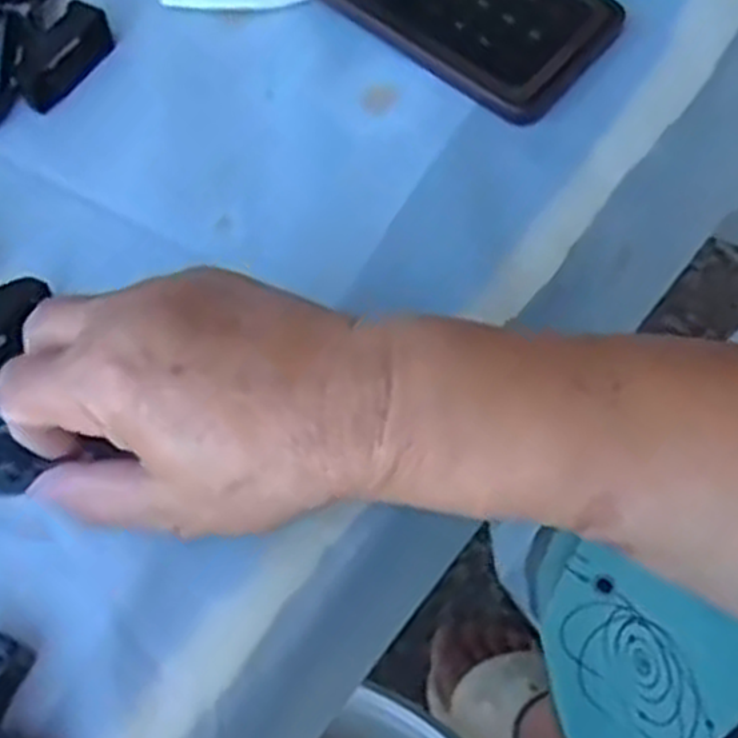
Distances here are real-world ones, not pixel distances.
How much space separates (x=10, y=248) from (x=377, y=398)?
7.15 inches

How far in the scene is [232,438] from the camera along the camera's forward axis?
285 millimetres

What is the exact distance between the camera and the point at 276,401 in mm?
286

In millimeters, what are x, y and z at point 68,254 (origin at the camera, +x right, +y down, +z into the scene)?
(-114, -43, 391)

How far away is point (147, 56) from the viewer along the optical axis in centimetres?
44.2

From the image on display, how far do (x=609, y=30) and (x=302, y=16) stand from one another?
131mm

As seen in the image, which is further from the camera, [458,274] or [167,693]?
[458,274]

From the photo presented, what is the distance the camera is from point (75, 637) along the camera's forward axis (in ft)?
1.043

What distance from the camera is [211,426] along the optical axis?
284 mm

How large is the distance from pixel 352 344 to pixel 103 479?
0.287ft

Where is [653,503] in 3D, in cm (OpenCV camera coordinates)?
(7.9, 3.7, 29.2)

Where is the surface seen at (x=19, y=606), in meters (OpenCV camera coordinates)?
(-0.109, 0.074, 0.326)

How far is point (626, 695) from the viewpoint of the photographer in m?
0.397

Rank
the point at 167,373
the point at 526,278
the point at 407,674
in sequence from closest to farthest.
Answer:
the point at 167,373 < the point at 526,278 < the point at 407,674

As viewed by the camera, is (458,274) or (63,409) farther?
(458,274)

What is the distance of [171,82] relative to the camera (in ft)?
1.434

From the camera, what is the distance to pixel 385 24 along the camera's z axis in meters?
0.432

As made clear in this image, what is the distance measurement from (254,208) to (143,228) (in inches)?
1.70

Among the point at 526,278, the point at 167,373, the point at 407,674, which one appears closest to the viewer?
the point at 167,373

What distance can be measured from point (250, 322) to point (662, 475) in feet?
0.403

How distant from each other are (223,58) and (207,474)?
225 mm

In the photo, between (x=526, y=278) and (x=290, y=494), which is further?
(x=526, y=278)

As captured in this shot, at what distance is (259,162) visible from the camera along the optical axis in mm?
413
